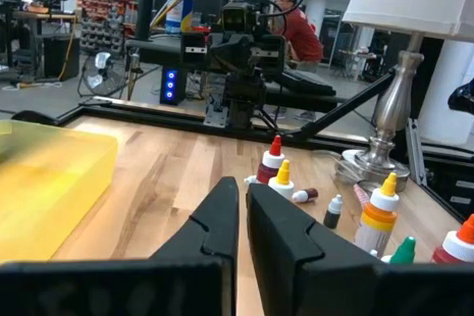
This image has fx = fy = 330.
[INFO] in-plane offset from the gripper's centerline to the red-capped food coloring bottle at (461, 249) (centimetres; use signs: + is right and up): +21.4, -14.4
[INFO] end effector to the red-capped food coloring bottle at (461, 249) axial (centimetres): 15.0
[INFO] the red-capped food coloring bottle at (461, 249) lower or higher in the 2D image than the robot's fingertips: lower
